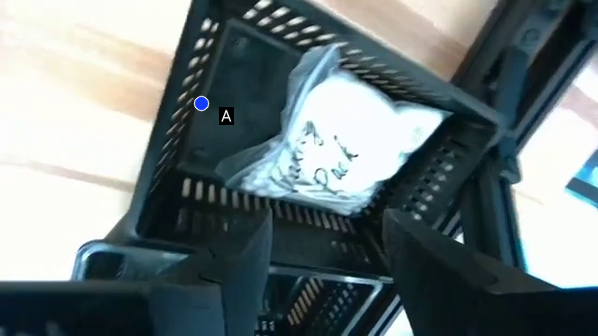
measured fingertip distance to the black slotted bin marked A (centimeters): 9.1
